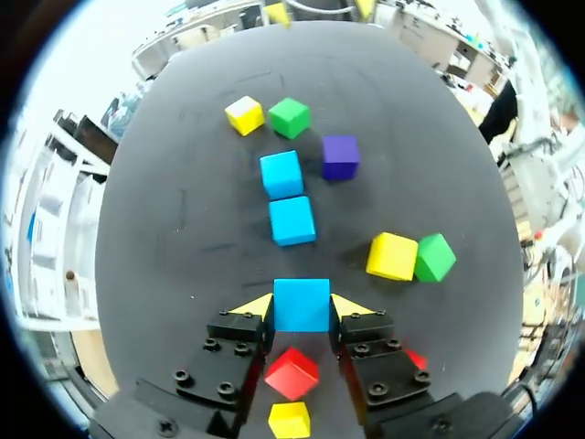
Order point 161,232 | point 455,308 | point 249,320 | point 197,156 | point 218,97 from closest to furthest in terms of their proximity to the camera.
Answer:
point 249,320 → point 455,308 → point 161,232 → point 197,156 → point 218,97

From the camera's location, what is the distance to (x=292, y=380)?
109 mm

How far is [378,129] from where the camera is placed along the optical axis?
199 mm

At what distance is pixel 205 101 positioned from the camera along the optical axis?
0.23 metres

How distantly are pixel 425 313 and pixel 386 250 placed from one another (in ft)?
0.29

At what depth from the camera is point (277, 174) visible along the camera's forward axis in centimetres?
15.3

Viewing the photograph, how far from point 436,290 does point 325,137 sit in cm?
18.2

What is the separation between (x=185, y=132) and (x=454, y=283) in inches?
15.17

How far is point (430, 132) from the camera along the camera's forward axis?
0.650 feet

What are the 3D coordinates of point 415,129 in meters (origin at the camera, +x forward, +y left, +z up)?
(0.199, -0.150, 0.124)

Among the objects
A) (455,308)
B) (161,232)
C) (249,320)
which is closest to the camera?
(249,320)

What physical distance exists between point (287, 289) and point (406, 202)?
14.5cm

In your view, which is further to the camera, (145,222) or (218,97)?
(218,97)

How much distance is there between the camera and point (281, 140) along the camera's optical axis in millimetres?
199

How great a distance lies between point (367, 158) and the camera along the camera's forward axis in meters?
0.19

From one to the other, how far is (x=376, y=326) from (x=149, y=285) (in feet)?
0.74

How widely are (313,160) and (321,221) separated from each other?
65 mm

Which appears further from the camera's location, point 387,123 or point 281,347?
point 387,123

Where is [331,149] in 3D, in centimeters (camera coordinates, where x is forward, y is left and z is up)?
(15.7, -2.6, 6.4)

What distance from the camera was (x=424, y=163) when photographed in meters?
0.18

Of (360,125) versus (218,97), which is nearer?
(360,125)

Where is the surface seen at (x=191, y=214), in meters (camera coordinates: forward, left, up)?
(0.180, 0.116, 0.010)

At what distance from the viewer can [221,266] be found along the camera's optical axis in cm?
16.4
